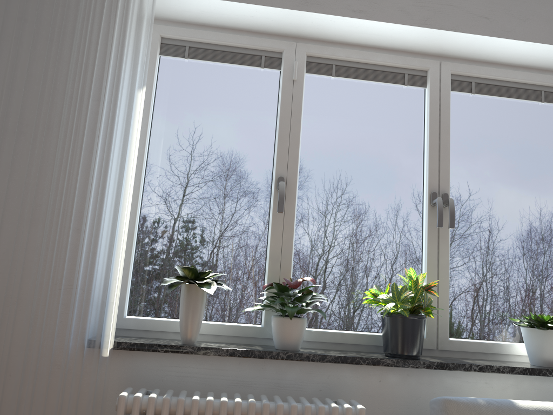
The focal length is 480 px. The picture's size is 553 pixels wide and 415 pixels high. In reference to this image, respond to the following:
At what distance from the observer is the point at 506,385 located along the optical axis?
6.58 ft

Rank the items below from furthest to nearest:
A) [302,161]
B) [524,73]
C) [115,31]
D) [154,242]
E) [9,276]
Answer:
[524,73], [302,161], [154,242], [115,31], [9,276]

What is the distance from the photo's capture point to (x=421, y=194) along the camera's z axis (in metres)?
2.38

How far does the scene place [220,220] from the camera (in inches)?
88.4

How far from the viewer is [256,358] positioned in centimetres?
188

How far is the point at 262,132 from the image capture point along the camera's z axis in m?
2.34

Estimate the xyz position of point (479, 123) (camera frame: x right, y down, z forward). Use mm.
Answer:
(1053, -479, 2486)

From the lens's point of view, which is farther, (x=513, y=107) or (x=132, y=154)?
(x=513, y=107)

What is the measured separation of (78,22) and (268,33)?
2.93ft

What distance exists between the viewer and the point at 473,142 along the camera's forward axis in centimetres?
246

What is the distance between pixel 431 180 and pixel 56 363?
1.82 meters

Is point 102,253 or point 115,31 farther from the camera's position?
point 115,31

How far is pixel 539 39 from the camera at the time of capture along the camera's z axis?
2.32 metres

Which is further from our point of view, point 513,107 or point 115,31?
point 513,107

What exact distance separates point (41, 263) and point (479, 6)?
227cm

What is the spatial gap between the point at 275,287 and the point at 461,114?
1.35 metres

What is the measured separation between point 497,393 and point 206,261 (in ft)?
4.49

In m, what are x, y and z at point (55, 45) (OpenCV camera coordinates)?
(-0.91, -0.70, 1.97)

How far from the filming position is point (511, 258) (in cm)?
238

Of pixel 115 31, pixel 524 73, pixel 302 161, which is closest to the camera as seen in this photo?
pixel 115 31

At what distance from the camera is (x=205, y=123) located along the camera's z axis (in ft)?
7.61

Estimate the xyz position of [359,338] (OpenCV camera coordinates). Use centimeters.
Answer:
(38, 56, 219)

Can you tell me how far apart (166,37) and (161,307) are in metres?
1.30
